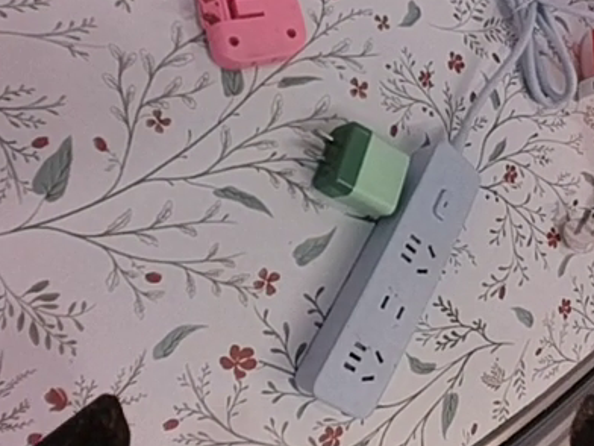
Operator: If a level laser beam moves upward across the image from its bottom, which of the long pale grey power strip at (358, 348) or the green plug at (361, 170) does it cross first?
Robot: the long pale grey power strip
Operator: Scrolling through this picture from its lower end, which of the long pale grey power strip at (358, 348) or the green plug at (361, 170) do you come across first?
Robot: the long pale grey power strip
